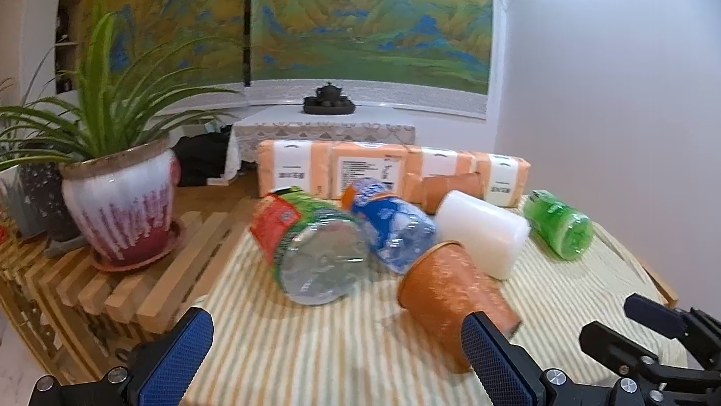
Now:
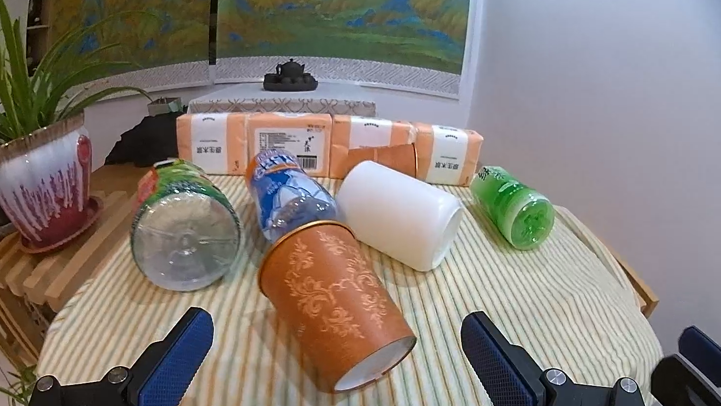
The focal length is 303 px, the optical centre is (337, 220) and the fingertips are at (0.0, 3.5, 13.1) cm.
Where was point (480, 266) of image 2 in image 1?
[540, 274]
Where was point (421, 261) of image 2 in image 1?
[502, 271]
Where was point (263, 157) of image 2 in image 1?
[360, 185]
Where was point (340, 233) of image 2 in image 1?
[461, 250]
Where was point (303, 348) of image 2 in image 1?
[433, 341]
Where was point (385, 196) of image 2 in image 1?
[473, 220]
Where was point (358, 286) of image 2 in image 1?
[486, 288]
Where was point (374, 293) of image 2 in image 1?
[496, 292]
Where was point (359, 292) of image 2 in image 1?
[487, 291]
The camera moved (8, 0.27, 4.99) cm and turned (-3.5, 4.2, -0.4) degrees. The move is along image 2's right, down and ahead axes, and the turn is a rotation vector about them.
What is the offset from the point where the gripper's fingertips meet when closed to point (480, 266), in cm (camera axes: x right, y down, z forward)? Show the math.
Match in image 1: (540, 274)
Lens distortion: too large to triangulate
Estimated depth: about 27.1 cm
Right of the camera: about 14.0 cm
Down from the camera: about 4.5 cm
From the fingertips = (right, down, depth) - fingertips = (14.0, 4.5, 27.1) - (0.0, 3.5, 13.1) = (14.0, 1.0, 14.0) cm
Between the fingers? no
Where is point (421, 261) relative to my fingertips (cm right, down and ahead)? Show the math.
Match in image 1: (502, 271)
Lens distortion: too large to triangulate
Estimated depth: about 23.8 cm
Right of the camera: about 6.8 cm
Down from the camera: about 3.3 cm
From the fingertips = (right, down, depth) - fingertips = (6.8, 3.3, 23.8) - (0.0, 3.5, 13.1) = (6.8, -0.2, 10.7) cm
Between the fingers? no
